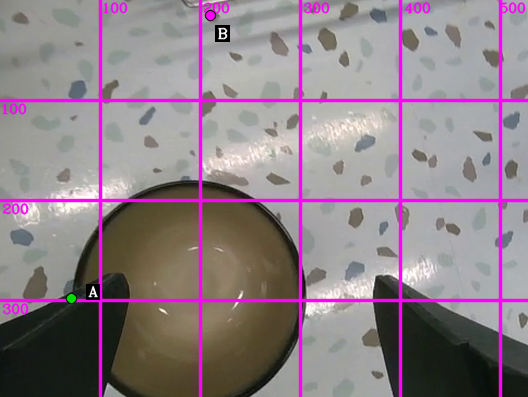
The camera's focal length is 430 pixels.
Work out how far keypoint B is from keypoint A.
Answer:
279 mm
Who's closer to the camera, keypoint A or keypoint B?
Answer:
keypoint A
